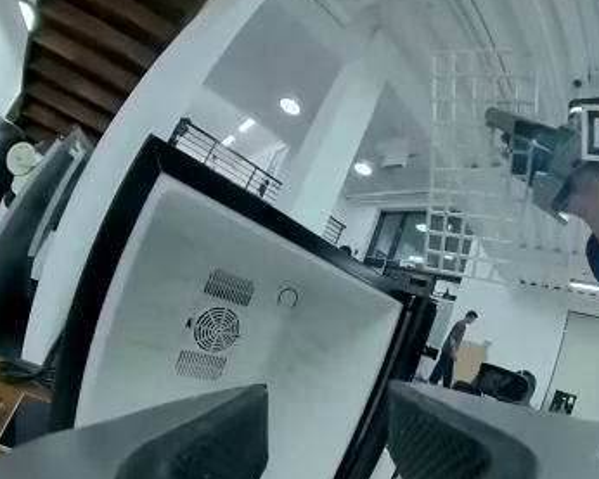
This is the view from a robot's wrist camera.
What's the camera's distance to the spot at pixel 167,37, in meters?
1.60m
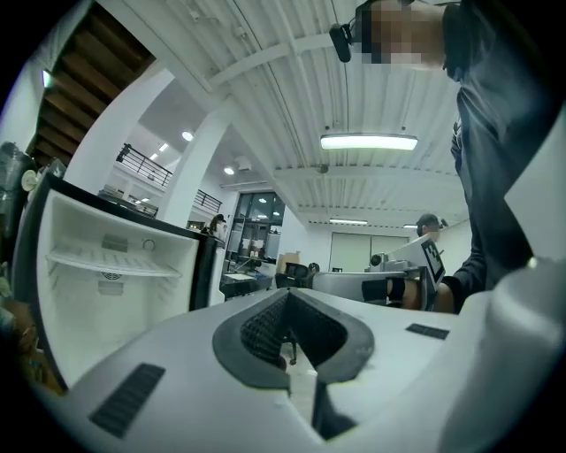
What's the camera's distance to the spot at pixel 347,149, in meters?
1.90m
